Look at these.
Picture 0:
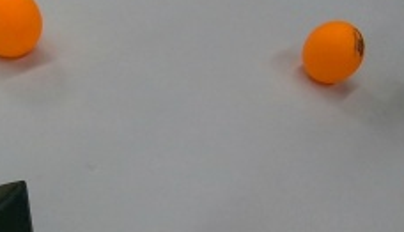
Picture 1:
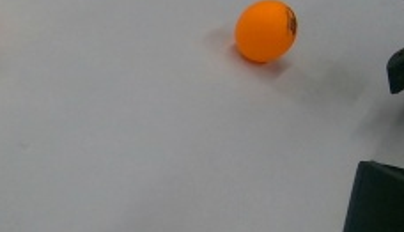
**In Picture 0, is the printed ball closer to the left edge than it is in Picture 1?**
No

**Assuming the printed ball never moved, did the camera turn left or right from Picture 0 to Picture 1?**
Right

